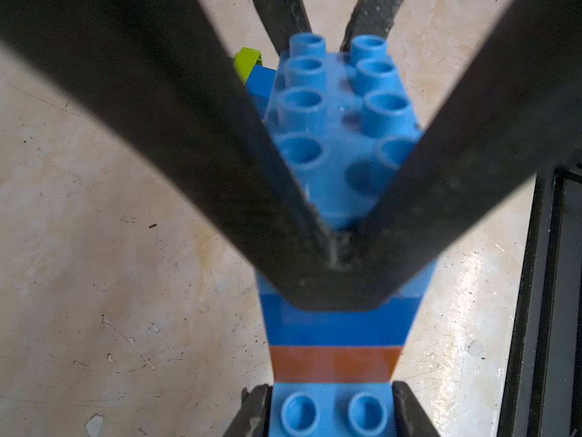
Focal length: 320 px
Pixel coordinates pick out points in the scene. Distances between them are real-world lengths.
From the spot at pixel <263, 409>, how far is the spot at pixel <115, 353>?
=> 20.6 cm
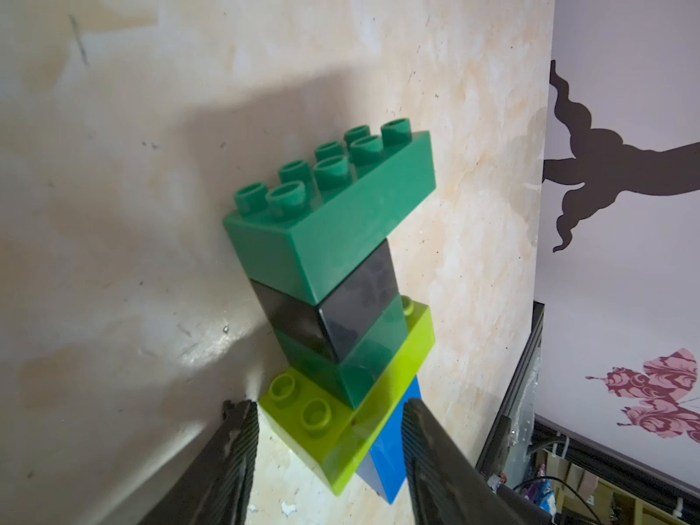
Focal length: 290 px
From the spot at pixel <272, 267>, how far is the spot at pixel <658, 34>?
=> 49.0 cm
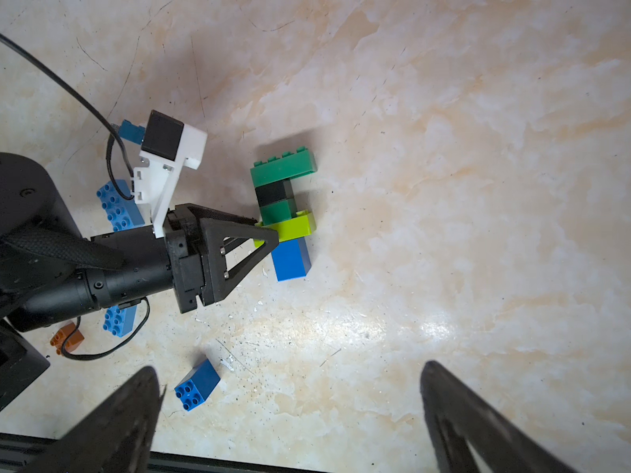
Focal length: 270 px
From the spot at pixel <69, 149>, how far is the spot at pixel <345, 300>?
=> 42.6 cm
